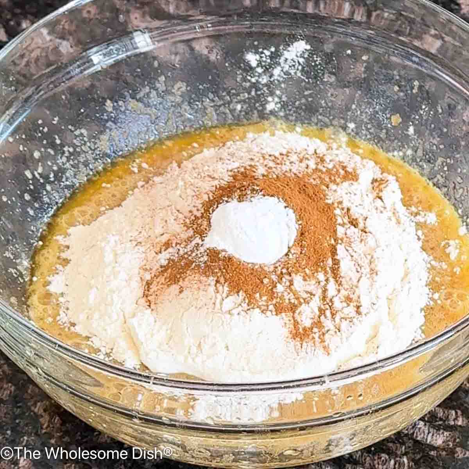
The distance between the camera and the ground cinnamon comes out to 45.2 centimeters.
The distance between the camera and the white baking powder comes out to 45.9 centimeters.
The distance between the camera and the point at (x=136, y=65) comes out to 55.6 centimeters.
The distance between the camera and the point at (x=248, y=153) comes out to 53.1 centimeters.
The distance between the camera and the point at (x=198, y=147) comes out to 56.0 centimeters.
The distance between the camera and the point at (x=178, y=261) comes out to 46.4 centimeters.
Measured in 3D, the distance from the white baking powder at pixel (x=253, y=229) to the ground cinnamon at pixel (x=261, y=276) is 2.0 centimeters.
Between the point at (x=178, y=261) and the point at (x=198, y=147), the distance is 11.0 centimeters.
